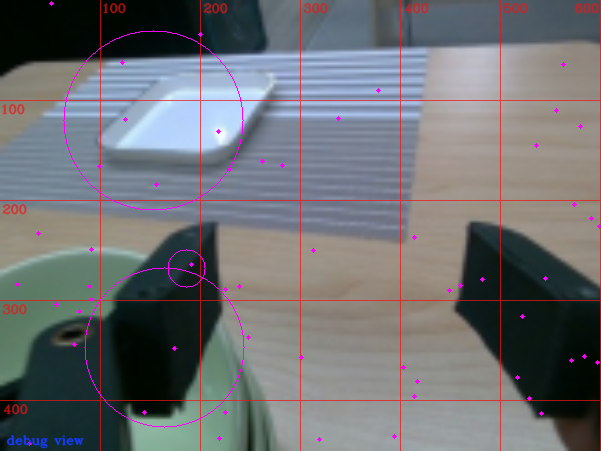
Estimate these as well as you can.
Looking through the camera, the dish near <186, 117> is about 437 mm away.
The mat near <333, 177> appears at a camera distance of 330 mm.
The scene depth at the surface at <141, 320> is 67 mm.
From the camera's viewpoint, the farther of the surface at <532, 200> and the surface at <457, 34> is the surface at <457, 34>.
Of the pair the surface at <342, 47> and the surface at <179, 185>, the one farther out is the surface at <342, 47>.
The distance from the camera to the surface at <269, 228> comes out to 300 mm.
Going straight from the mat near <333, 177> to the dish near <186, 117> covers 197 mm.
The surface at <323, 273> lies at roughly 264 mm from the camera.
